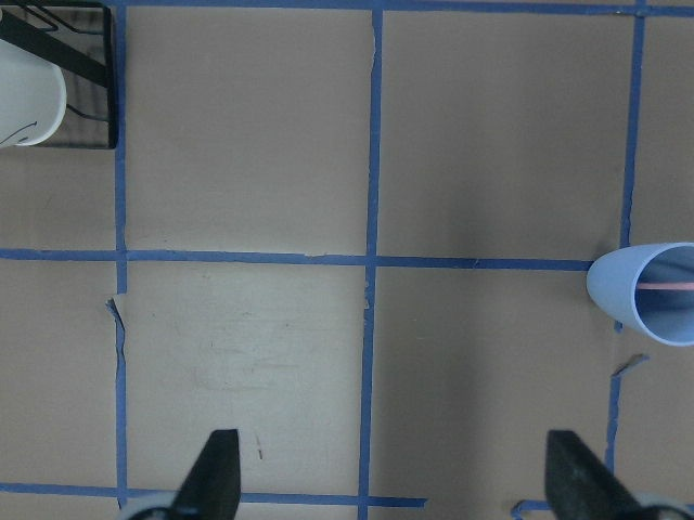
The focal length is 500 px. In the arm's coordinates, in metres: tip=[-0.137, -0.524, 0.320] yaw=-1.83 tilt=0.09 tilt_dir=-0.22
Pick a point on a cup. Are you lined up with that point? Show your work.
Cup: pixel (662, 314)
Going straight down, the gripper lands at: (367, 315)
Error right in the picture ≈ 0.260 m
Error up in the picture ≈ 0.000 m
Picture right, in the arm's axes = (cos(yaw), sin(yaw)) = (cos(-1.83), sin(-1.83)) = (-0.256, -0.967)
Picture up, in the arm's axes = (-sin(yaw), cos(yaw)) = (0.967, -0.256)
Move = error right × picture right + error up × picture up = 0.260 × (-0.256, -0.967) + 0.000 × (0.967, -0.256) = (-0.067, -0.251) m
New position = tip + move = (-0.137, -0.524) + (-0.067, -0.251) = (-0.204, -0.775) m
Length of the move = √((-0.067)² + (-0.251)²) = 0.260 m
Lined up (within 0.02 m)? 0.260 ≥ 0.02, so no
